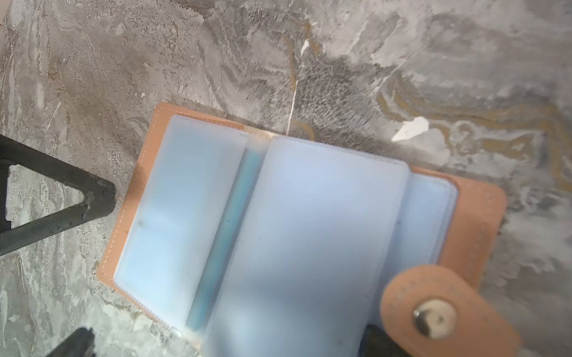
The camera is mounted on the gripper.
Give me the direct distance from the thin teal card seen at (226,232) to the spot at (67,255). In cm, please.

14.0

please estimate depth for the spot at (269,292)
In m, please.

0.104

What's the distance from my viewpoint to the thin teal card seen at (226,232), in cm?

12.1

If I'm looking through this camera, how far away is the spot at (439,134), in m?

0.117

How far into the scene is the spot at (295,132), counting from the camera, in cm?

13.5

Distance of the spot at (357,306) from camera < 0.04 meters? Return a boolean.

false

